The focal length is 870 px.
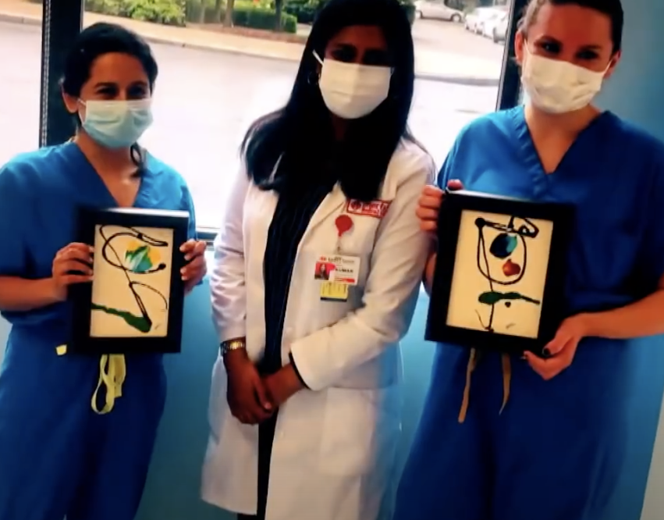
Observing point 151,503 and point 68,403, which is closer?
point 68,403

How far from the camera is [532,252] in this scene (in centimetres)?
130

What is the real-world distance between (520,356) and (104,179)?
72 centimetres

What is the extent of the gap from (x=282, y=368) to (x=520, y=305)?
40 cm

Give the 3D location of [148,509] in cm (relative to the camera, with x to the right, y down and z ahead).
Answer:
(-38, 52, 184)

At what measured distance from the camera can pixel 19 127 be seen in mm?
1970

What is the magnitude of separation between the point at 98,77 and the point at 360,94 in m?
0.42

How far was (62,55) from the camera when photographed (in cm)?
177

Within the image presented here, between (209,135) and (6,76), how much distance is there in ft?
1.55

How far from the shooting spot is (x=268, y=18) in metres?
1.89

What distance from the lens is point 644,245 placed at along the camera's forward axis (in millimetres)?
1362

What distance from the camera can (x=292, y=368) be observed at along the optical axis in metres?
1.42

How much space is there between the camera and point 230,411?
1.51 m

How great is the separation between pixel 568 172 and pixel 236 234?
57 cm

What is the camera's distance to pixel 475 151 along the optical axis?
1.42m

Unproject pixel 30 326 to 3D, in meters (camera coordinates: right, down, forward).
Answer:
(-0.49, 0.11, 1.41)

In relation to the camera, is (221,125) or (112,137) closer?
(112,137)

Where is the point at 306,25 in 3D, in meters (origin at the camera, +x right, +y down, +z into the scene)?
(-0.06, -0.51, 1.90)

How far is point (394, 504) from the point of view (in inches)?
62.7

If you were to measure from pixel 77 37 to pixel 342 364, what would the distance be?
69cm
